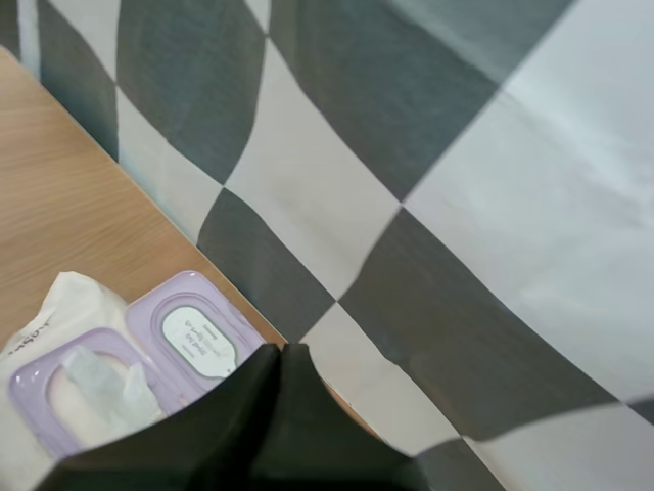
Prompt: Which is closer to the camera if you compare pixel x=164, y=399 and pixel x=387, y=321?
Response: pixel x=164, y=399

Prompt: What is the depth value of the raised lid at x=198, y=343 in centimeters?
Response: 28.8 centimetres

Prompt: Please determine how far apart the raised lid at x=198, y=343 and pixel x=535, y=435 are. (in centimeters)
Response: 24.1 centimetres

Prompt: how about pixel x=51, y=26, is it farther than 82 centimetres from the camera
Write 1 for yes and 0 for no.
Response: 0

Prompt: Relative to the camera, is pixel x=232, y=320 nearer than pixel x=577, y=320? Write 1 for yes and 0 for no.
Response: 0

